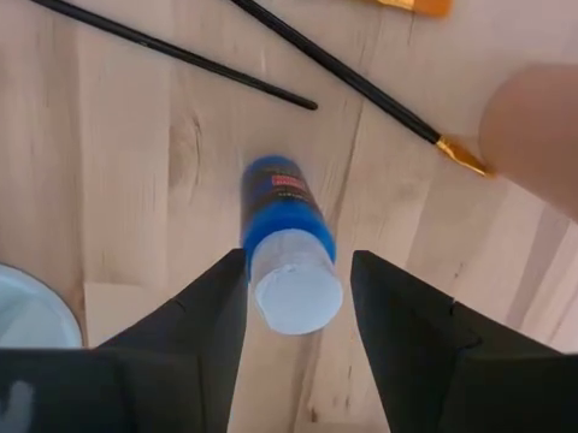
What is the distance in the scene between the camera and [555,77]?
6.94 inches

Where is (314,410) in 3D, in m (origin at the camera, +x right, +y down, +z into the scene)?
(0.018, 0.139, 0.278)

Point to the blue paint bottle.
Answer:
(290,235)

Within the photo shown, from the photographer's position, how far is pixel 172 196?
0.201m

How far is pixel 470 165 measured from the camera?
210 millimetres

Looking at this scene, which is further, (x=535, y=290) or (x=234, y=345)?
(x=535, y=290)

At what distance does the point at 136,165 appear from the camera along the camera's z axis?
19.2cm

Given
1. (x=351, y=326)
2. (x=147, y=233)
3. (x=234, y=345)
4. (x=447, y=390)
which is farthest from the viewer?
(x=351, y=326)

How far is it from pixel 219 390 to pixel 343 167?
153mm

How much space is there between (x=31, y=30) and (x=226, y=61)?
0.278 feet

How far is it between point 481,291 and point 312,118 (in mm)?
156

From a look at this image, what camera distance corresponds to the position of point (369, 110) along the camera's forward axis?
19.5 cm

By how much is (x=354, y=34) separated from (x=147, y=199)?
0.423ft

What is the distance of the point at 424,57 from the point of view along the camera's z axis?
0.616 feet

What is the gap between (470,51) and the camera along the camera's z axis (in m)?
0.189

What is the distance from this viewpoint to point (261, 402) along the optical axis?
269 mm

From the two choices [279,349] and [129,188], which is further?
[279,349]

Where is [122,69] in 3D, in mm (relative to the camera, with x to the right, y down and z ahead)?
(-76, -67, 173)
